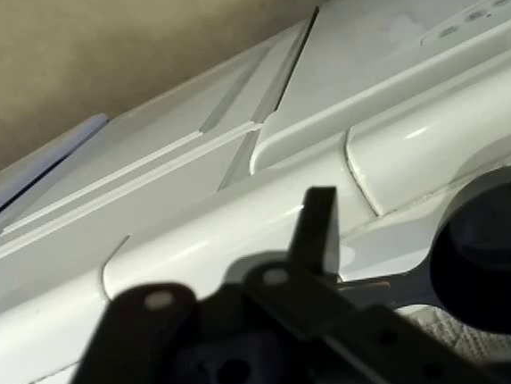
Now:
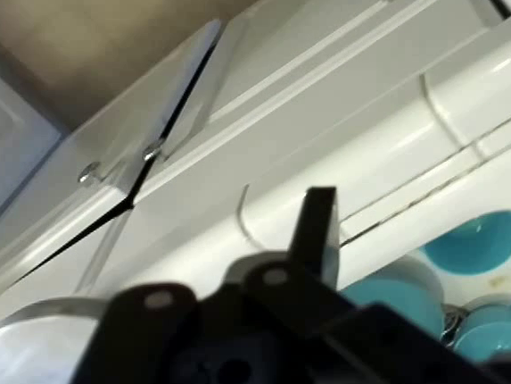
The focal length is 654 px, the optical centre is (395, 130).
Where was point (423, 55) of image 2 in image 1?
[156, 210]
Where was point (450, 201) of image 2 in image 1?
out of view
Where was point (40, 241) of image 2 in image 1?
out of view
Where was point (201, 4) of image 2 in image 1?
[98, 95]
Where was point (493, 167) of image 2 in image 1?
hidden
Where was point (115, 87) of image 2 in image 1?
out of view
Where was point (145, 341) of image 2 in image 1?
on the gripper
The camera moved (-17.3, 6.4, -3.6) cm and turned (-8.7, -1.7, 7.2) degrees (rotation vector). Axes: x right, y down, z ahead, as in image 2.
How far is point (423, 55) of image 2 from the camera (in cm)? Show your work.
Match in image 1: (156, 210)
Lens distortion: small
With the camera's turn undone = (156, 210) rotated by (8.7, 1.7, -7.2) degrees = (186, 138)
Shift in x = 186 - 423 = -237 px
Pixels from centre = 186 - 395 = -209 px
Depth = (focal length · move right - pixels from centre · move ahead) / shift = (654 · (-17.3) - (-209) · (-3.6)) / (-237) = (-11314.2 - 752.4) / (-237) = -12066.6 / (-237) = 50.9 cm
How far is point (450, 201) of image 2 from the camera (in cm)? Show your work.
Match in image 1: out of view, so can't triangulate
Depth ≈ 46.1 cm
